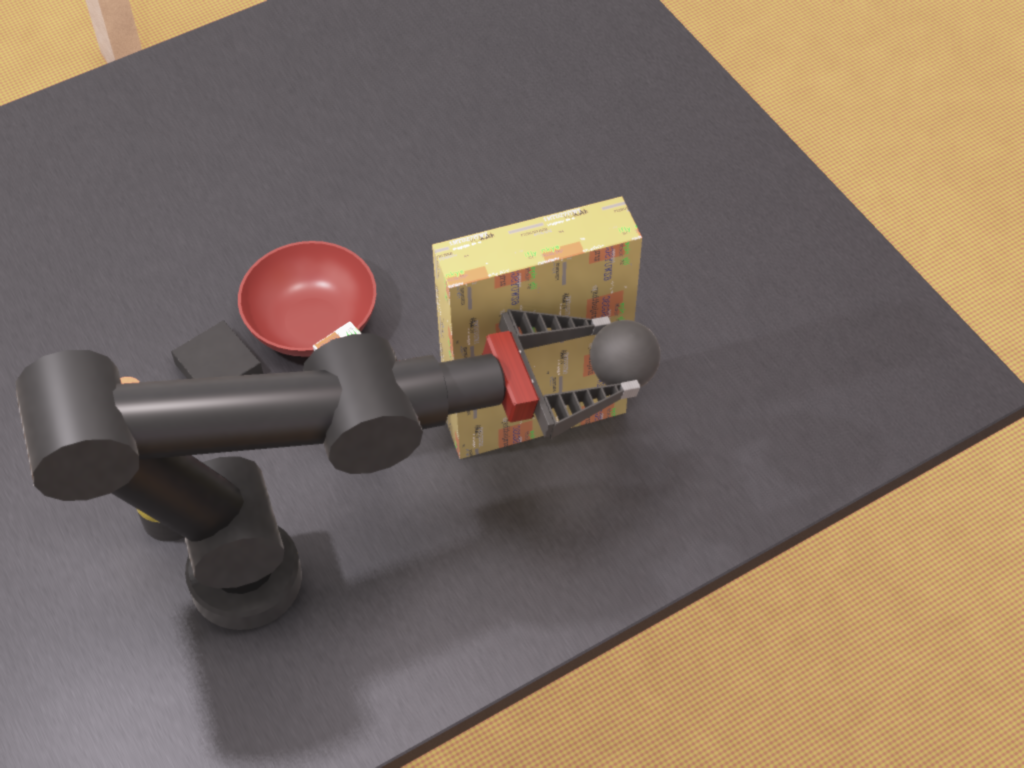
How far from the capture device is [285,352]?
173.3 centimetres

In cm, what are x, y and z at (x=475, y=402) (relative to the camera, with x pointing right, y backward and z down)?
(-3.3, -144.6, 1.7)

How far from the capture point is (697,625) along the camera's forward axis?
2.567m

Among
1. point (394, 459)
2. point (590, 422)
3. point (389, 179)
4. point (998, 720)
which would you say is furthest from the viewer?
point (998, 720)

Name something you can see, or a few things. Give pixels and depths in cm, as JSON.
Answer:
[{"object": "bowl", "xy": [305, 295], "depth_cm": 182.0}, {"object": "box", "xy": [538, 279], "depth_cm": 149.0}]

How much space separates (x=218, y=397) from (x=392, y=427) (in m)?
0.151

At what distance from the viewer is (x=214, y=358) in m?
1.745

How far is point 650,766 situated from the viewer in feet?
7.985

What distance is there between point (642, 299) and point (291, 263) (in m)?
0.399

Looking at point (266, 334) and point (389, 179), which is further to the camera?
point (389, 179)

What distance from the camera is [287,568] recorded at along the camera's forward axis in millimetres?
1588

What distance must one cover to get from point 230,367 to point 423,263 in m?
0.262

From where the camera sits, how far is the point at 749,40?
332.2 centimetres

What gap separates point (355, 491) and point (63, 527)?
302mm

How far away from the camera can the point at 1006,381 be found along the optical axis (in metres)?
1.752

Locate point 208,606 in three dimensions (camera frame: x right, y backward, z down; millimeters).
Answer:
(-296, -1566, 217)

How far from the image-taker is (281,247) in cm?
180.2

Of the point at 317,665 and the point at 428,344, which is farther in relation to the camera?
the point at 428,344
